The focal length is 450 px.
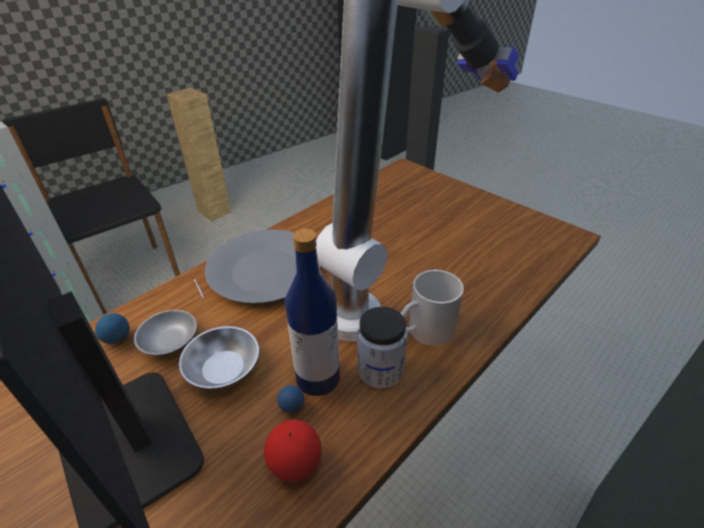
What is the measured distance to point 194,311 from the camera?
2.985ft

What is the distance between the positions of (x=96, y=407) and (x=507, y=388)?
1.653 metres

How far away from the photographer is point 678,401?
86.9 centimetres

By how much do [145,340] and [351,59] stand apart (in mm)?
611

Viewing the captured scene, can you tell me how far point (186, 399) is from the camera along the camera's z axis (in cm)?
74.9

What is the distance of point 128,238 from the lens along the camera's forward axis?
268.4cm

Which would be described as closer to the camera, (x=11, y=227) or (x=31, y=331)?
(x=31, y=331)

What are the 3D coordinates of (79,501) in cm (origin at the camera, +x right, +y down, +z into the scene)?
(-37.1, 32.3, 61.6)

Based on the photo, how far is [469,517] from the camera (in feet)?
4.793

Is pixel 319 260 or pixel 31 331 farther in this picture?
pixel 319 260

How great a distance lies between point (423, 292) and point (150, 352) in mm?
510

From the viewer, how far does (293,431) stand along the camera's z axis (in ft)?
2.040

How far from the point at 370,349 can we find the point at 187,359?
32.6cm

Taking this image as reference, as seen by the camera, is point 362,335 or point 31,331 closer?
point 31,331

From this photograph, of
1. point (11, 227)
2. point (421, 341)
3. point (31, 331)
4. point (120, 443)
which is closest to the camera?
point (31, 331)

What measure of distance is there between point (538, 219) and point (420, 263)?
36.3 centimetres

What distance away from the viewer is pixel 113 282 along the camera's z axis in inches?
93.42

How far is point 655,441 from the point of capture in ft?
2.818

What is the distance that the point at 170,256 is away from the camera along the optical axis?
224.8 centimetres

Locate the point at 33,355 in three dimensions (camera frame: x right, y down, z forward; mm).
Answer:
(-225, 65, 320)

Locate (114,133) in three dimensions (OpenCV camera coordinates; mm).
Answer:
(-1132, -624, 2162)

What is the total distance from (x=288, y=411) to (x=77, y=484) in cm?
30.5

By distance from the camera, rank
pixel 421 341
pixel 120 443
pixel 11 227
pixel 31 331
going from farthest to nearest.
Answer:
1. pixel 421 341
2. pixel 120 443
3. pixel 11 227
4. pixel 31 331
